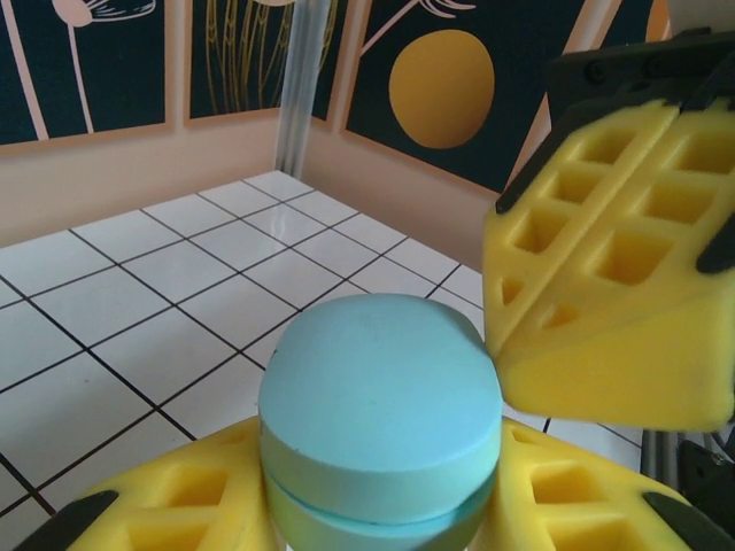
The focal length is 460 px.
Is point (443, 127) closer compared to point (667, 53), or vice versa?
point (667, 53)

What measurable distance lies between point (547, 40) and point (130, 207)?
24.94 inches

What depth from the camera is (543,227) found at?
0.10m

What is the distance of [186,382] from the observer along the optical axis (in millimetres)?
422

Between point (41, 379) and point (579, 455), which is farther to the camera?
point (41, 379)

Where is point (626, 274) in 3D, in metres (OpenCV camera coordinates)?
(0.048, -0.001, 0.083)

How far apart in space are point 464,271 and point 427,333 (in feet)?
2.15

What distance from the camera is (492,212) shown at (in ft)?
0.34

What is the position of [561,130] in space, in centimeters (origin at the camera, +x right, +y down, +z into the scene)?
(4.6, -3.5, 10.7)

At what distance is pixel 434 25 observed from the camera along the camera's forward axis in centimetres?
69.0

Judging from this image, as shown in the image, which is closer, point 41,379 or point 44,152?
point 41,379

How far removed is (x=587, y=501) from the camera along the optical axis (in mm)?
66

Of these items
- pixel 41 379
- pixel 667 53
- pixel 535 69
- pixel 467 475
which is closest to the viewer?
pixel 467 475

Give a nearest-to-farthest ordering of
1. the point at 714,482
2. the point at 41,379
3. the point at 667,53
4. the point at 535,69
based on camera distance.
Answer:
the point at 667,53
the point at 41,379
the point at 714,482
the point at 535,69

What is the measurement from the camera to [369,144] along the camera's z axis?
2.686 ft

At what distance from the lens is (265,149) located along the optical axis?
2.807 feet

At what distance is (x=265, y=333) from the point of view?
50.2 centimetres

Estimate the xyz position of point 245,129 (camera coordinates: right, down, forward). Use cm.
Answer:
(-20.7, -25.7, 78.2)

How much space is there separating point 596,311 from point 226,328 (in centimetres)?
46.1

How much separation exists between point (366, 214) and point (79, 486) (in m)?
0.64

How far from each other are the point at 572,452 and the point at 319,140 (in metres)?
0.85

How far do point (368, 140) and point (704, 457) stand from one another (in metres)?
0.66

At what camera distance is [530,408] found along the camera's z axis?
3.35 inches
